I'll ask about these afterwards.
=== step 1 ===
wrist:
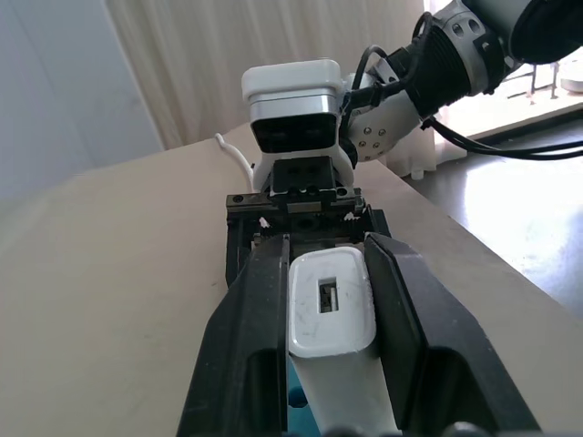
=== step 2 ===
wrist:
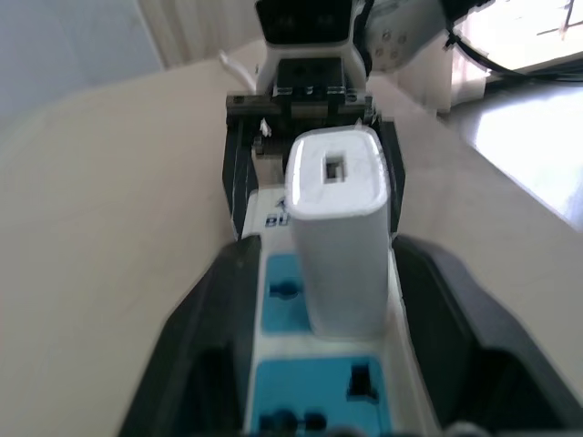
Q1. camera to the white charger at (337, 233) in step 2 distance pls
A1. Estimated at 8 cm.

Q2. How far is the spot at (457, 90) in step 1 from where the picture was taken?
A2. Close to 25 cm.

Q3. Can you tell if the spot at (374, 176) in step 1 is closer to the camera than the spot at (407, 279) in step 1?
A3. no

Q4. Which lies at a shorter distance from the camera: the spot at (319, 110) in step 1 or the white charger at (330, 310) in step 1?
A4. the white charger at (330, 310) in step 1

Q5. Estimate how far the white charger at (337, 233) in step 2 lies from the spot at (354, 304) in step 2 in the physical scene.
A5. About 2 cm, straight-line.

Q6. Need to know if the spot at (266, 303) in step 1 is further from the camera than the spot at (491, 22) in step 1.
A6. no

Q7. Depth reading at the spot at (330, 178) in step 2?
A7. Estimated at 10 cm.

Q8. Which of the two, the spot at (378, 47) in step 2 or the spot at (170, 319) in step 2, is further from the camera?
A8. The spot at (378, 47) in step 2 sits farther back.

